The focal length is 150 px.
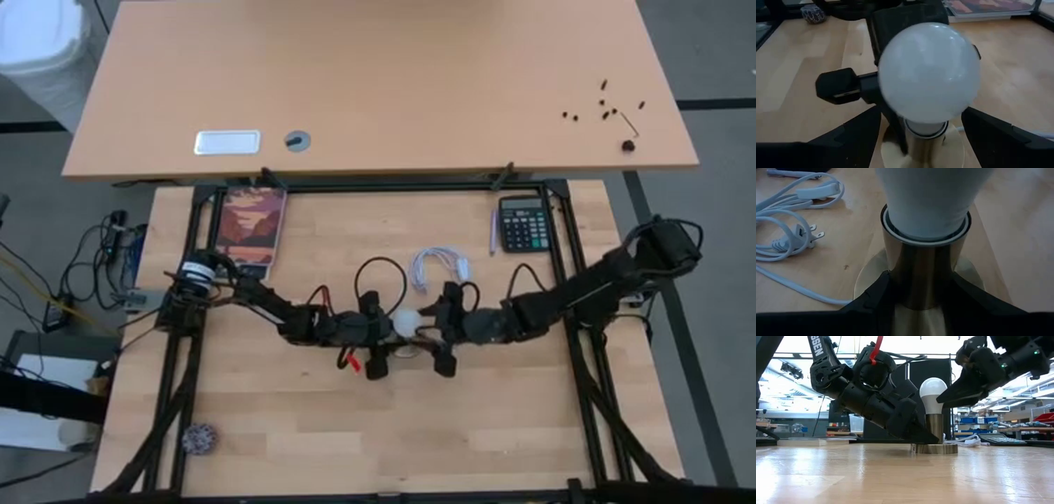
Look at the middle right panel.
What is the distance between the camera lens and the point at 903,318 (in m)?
0.10

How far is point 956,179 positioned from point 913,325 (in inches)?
3.28

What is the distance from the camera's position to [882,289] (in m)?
0.08

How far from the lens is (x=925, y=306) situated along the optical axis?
0.09m

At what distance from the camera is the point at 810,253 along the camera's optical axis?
150 millimetres

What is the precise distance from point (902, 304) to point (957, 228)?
0.06 metres

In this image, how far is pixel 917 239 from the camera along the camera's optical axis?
62 mm

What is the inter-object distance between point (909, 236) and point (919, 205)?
1.5 centimetres

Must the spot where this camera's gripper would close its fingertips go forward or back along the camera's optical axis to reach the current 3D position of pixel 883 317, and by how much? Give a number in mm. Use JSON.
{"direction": "back", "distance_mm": 40}

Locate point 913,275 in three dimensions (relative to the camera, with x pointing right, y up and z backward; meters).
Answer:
(0.004, -0.011, -0.073)

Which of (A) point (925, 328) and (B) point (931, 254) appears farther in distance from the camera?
(A) point (925, 328)

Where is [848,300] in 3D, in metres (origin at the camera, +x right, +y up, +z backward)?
(-0.045, -0.037, -0.118)

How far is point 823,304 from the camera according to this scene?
0.12 metres

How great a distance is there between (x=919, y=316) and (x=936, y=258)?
0.161 feet

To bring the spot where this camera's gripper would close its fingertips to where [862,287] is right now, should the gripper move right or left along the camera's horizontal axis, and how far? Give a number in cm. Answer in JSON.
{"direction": "left", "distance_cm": 4.2}

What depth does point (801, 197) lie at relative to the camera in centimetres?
20.1

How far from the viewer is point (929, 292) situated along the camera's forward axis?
0.08m

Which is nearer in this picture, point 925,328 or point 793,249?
point 925,328

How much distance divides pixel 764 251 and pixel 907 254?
0.535ft

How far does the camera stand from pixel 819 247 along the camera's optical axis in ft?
0.51

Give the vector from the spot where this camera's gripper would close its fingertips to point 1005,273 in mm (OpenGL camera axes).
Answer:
(75, 1, -18)

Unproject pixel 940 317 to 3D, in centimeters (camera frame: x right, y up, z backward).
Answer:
(2.2, -4.0, -9.4)

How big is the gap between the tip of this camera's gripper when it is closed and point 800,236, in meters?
0.13

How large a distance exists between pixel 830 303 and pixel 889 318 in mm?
58

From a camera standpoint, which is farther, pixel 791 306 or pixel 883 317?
pixel 791 306

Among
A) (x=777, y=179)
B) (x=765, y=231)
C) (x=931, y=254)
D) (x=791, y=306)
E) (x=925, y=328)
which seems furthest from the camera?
(x=777, y=179)

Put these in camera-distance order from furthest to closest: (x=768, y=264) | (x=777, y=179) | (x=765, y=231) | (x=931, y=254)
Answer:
(x=777, y=179) → (x=765, y=231) → (x=768, y=264) → (x=931, y=254)
